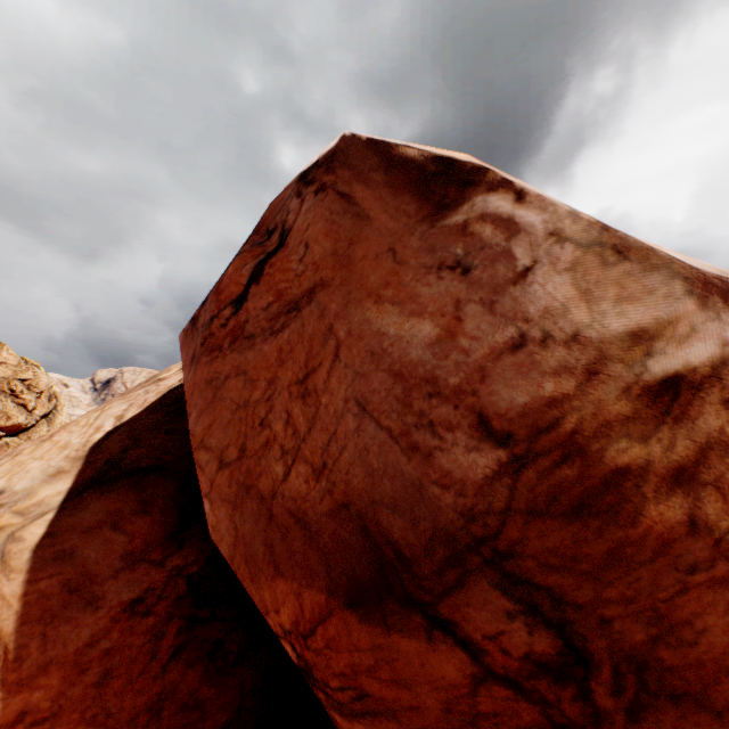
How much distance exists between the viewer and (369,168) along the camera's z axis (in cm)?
610

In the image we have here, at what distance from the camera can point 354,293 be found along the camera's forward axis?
5539 millimetres

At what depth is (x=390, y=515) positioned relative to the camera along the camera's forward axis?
439 cm

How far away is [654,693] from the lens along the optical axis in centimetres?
357

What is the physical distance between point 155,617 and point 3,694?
253 centimetres

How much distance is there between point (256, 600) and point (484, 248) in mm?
6864

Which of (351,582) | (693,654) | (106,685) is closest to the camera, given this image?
(693,654)

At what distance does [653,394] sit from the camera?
11.9 ft

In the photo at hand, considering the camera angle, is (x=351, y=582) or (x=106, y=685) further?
(x=106, y=685)

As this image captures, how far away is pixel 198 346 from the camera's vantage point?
8133 millimetres

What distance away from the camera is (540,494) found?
364cm

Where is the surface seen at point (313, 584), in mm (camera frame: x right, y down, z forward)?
(-725, 3153, 5215)

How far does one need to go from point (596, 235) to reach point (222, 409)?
21.3ft

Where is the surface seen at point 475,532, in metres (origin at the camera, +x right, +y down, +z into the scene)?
(1.12, 1.70, 3.68)

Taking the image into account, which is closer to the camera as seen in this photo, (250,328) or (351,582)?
(351,582)

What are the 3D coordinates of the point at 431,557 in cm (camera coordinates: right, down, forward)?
(73, 211, 398)

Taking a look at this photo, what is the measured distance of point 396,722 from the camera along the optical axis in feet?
16.3

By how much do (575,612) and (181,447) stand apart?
8.58 metres

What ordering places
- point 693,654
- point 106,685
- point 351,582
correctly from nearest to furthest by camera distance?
point 693,654 → point 351,582 → point 106,685

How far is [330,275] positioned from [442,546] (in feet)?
13.8

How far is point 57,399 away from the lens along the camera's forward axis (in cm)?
5622

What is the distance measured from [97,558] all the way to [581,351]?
9269 mm
